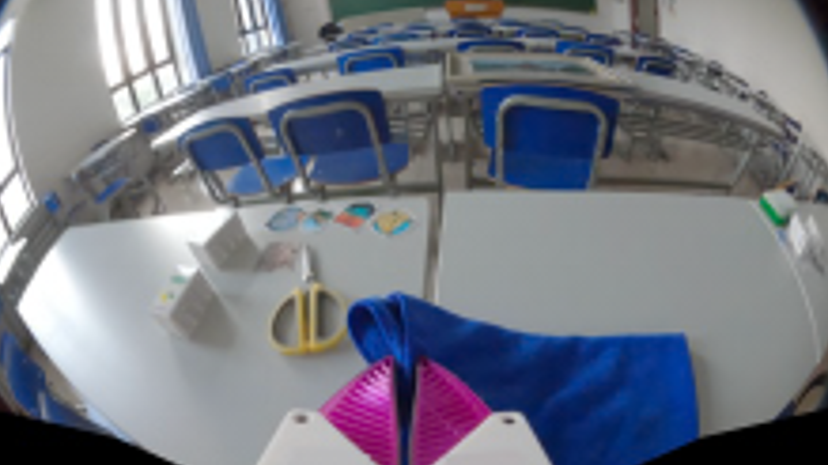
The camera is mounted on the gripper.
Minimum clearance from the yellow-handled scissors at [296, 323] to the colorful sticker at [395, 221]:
0.095 metres
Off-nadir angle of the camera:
51°
